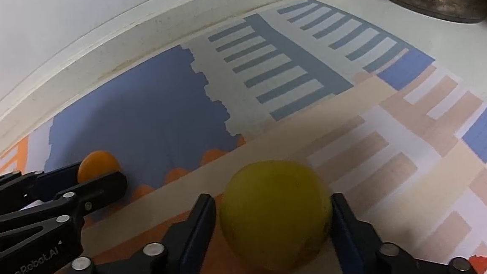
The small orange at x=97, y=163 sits 5.7 in from the camera.
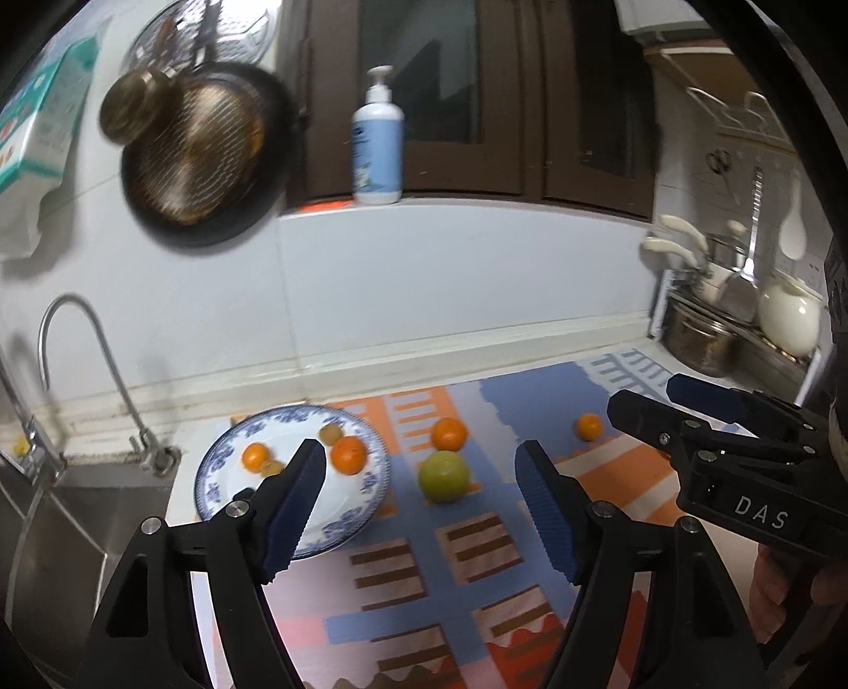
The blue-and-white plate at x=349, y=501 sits 11.1 in from the camera.
